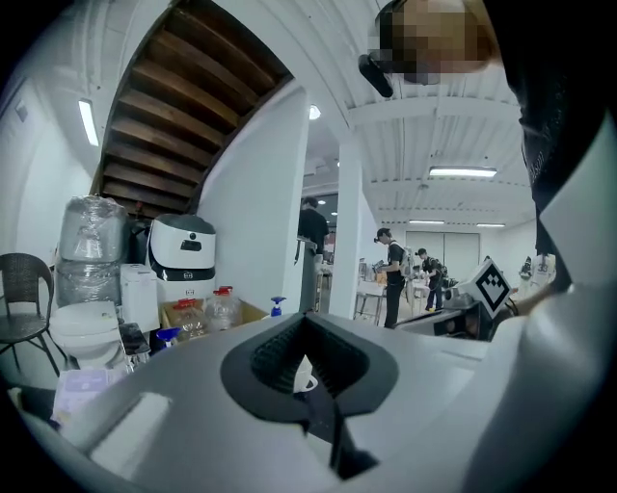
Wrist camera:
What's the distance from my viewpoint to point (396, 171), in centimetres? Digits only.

244.7

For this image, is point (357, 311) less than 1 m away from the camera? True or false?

False

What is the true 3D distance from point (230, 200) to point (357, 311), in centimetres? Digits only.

254.9

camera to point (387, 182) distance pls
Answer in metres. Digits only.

2.837

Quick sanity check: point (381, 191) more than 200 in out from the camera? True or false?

False

